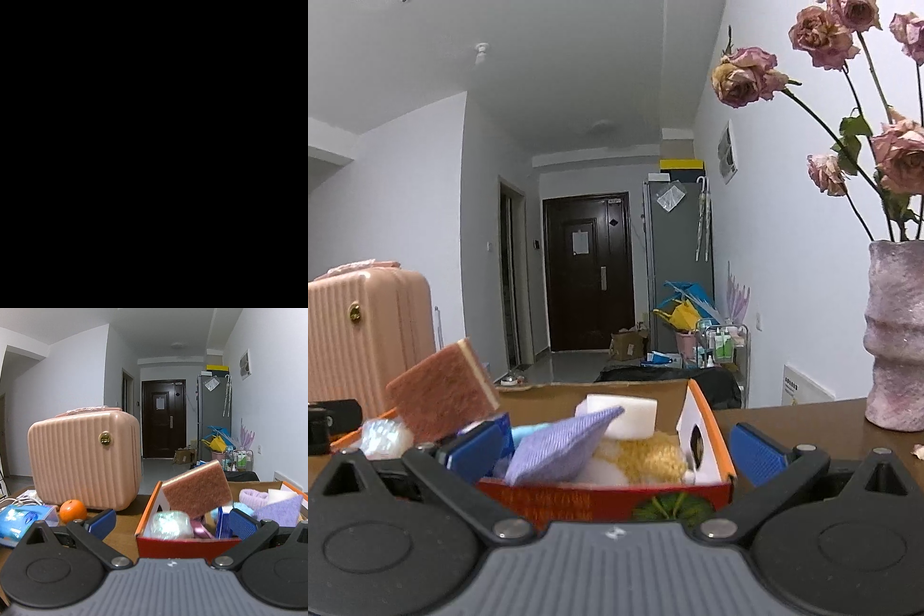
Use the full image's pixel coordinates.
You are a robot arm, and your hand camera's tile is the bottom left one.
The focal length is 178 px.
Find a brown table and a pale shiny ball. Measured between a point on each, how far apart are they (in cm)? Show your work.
Brown table: pixel (124, 528), depth ≈ 33.8 cm
Pale shiny ball: pixel (168, 525), depth ≈ 22.3 cm
Difference across the image ≈ 10.6 cm
Depth difference = 33.8 - 22.3 = 11.5 cm
Total distance = √(difference across the image² + depth difference²) = √(10.6² + 11.5²) = 15.6 cm
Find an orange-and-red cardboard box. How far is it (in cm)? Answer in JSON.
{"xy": [188, 542], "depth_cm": 19.9}
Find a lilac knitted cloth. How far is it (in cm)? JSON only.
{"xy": [280, 512], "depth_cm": 21.5}
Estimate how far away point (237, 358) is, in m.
2.13
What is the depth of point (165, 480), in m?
3.08
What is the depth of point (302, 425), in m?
0.92
